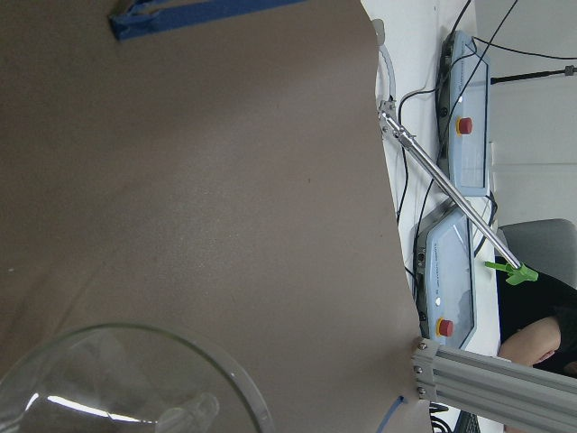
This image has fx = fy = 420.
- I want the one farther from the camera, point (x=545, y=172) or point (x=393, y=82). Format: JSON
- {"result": "point (x=545, y=172)"}
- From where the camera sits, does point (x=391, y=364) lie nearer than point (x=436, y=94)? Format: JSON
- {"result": true}
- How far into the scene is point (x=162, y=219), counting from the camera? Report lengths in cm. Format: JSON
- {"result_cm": 21.3}
